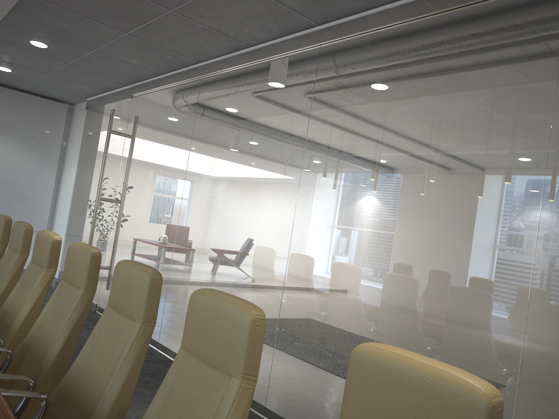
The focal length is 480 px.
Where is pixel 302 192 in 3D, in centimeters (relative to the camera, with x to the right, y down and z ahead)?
(20, -14, 416)

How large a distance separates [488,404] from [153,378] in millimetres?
4373

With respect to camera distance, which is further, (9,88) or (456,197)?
(9,88)

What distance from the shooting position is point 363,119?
3.77 m

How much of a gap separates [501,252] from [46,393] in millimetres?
2702

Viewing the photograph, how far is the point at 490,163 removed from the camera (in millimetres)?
2943

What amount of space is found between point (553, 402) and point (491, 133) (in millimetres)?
1538

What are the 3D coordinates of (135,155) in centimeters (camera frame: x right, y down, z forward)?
(-205, -77, 690)

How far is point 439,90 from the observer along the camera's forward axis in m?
3.29

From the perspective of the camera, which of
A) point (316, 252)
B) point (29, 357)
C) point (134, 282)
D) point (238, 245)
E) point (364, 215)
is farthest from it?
point (238, 245)

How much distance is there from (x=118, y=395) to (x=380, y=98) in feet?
8.84

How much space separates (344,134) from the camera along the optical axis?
153 inches

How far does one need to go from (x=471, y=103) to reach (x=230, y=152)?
2660 millimetres

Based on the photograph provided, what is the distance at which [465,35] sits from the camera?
126 inches

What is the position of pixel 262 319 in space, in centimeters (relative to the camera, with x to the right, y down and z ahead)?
(-6, 39, 170)

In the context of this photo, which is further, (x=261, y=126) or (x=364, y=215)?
(x=261, y=126)

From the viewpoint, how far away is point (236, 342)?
1.70 metres

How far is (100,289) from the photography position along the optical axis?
7156 millimetres

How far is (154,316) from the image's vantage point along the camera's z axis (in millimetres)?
2301

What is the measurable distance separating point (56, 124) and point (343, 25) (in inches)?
279

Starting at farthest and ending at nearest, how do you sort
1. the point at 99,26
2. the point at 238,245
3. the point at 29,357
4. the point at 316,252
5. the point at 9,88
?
the point at 9,88, the point at 99,26, the point at 238,245, the point at 316,252, the point at 29,357

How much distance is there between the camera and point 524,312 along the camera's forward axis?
8.76ft

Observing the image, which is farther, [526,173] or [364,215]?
[364,215]
